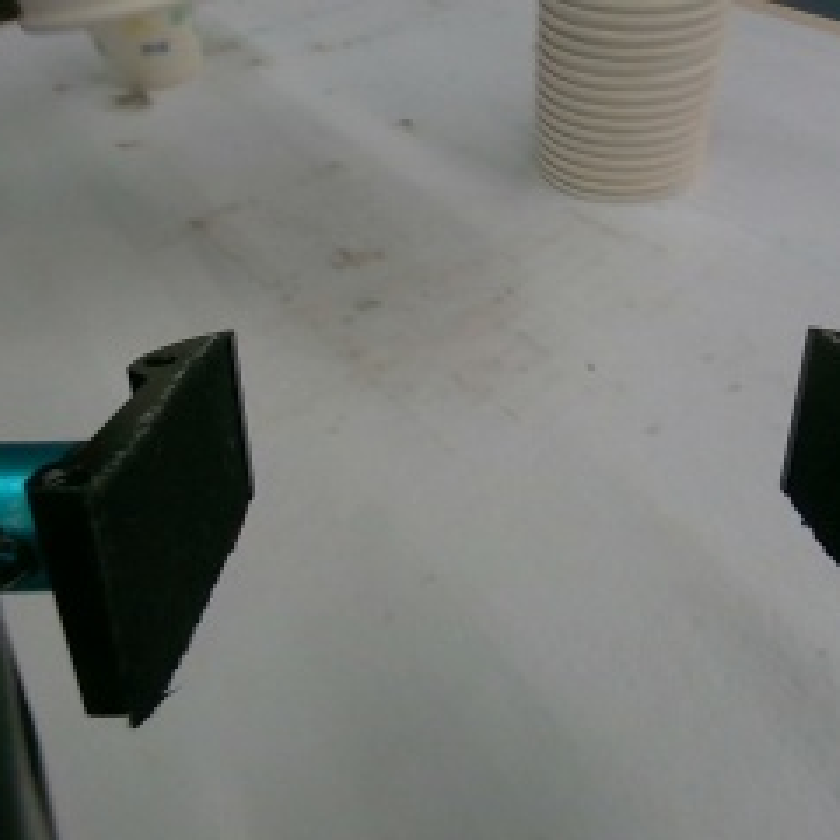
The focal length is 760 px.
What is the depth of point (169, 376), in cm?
9.4
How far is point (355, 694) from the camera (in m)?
0.173
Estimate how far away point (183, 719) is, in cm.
17.1
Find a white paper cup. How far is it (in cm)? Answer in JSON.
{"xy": [145, 43], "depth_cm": 39.8}
